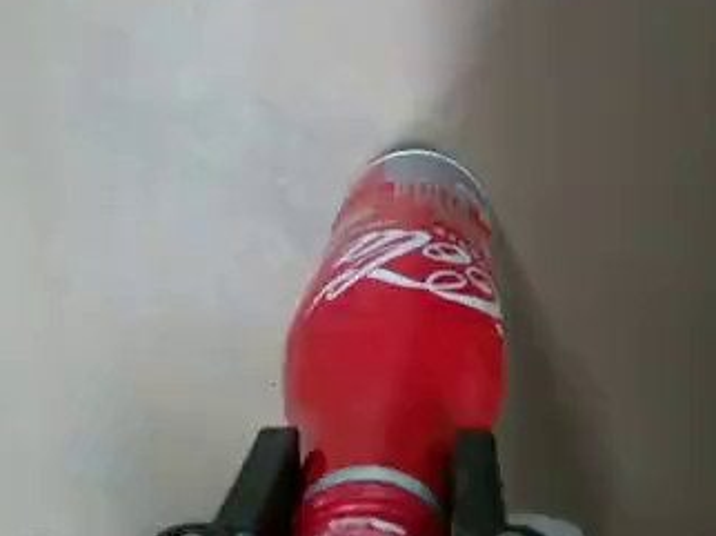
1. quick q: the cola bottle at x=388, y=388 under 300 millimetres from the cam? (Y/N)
Y
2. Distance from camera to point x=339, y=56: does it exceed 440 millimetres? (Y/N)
N
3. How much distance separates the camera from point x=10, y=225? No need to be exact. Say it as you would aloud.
three hundred twenty-eight millimetres
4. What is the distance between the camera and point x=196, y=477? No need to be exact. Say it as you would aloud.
three hundred fifty-seven millimetres
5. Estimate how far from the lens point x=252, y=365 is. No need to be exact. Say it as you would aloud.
three hundred thirty-four millimetres
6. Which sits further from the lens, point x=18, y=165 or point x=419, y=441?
point x=18, y=165
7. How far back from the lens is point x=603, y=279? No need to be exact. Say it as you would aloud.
two hundred ninety-nine millimetres
